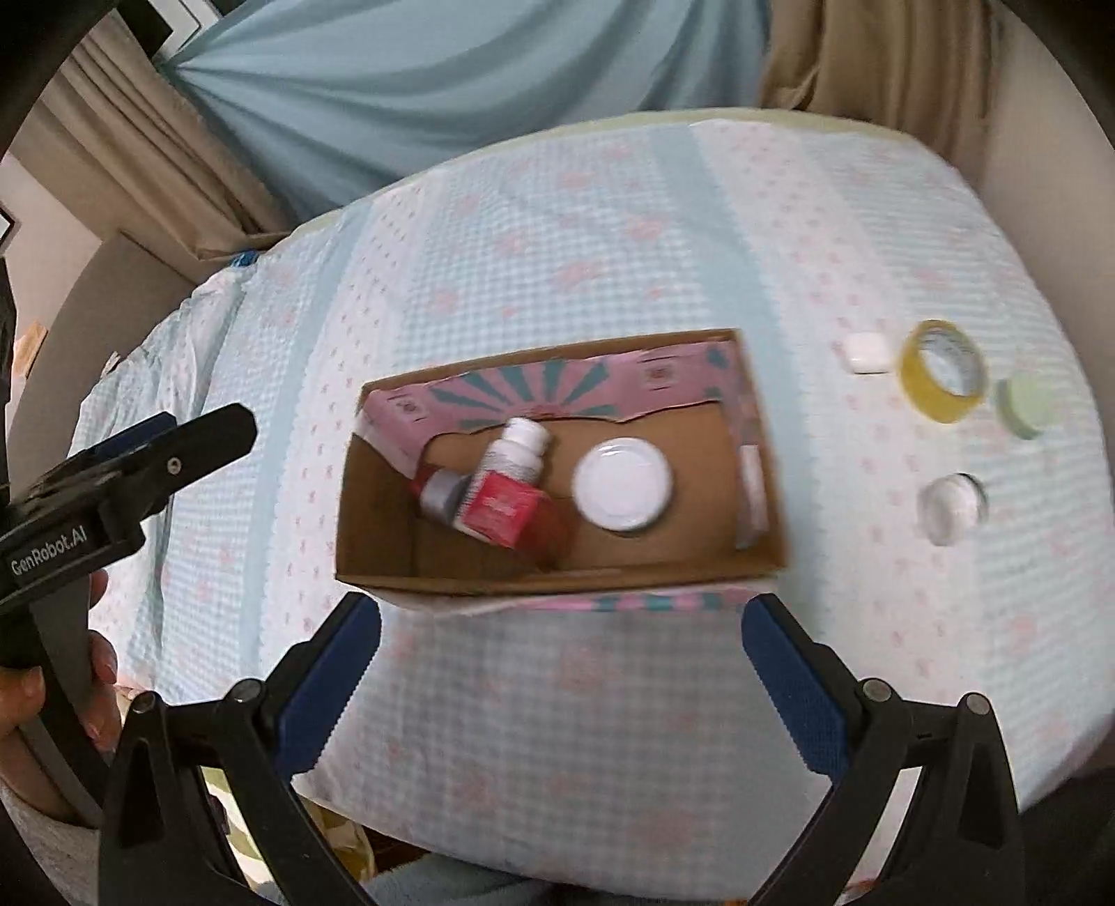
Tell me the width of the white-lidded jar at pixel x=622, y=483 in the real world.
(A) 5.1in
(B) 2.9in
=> B
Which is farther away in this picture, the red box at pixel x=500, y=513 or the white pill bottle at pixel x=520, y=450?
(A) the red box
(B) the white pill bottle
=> B
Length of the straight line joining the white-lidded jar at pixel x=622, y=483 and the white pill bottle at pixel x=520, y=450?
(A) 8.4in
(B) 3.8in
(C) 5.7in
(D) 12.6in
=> B
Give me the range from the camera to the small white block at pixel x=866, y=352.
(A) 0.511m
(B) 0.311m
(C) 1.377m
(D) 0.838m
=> B
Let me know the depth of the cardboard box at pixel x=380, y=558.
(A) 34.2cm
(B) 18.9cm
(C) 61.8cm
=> A
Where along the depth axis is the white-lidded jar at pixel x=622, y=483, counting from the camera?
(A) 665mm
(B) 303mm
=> B
